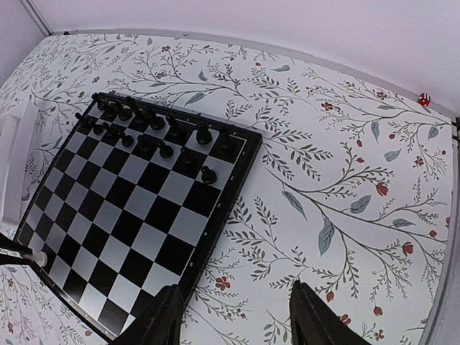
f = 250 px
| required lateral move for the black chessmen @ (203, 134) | left |
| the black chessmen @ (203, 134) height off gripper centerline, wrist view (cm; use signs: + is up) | 1.0 |
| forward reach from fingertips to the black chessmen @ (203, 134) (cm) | 19.4 |
